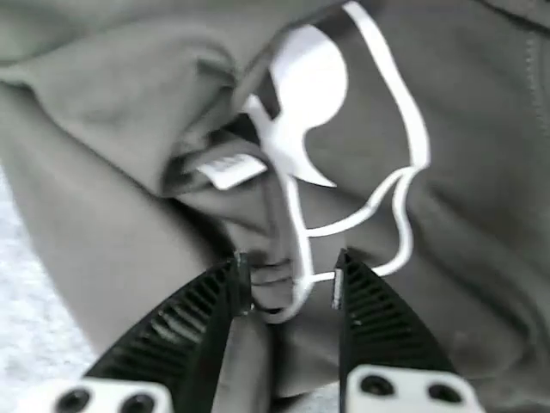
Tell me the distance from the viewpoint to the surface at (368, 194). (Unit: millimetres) roughly 141mm
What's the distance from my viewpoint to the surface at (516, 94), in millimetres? roughly 129mm
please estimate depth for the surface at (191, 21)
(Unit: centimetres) roughly 10.7cm
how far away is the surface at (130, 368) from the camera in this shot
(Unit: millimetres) roughly 88mm
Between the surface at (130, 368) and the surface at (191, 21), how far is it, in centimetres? roughly 8.9cm
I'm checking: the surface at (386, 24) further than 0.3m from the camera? nope
